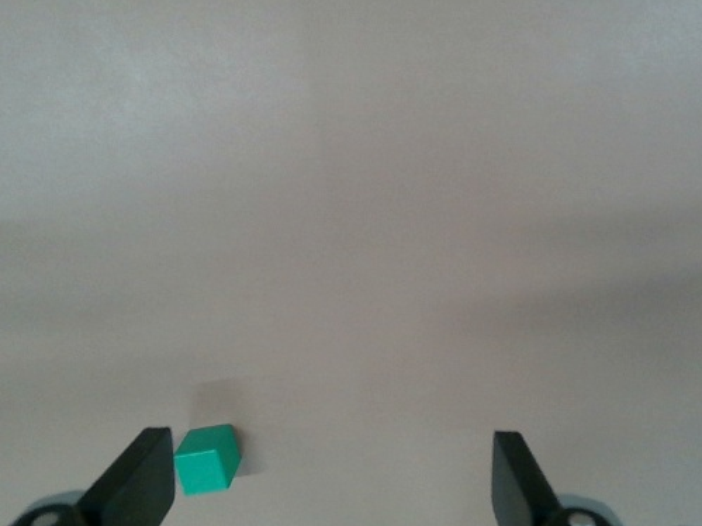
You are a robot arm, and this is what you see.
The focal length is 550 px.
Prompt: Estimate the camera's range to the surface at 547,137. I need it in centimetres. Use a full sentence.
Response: In this image, the depth of the surface at 547,137 is roughly 50.8 centimetres.

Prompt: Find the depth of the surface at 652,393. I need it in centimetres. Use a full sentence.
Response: In camera coordinates, the surface at 652,393 has a depth of 56.6 centimetres.

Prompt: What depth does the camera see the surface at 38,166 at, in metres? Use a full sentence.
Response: From where the picture was taken, the surface at 38,166 is about 0.549 metres away.

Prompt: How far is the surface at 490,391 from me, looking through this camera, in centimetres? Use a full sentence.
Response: The surface at 490,391 sits 57.8 centimetres from the camera.

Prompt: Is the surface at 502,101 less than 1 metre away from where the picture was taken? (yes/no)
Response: yes

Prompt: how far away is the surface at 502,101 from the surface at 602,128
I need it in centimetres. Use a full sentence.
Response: The distance from the surface at 602,128 to the surface at 502,101 is 9.9 centimetres.

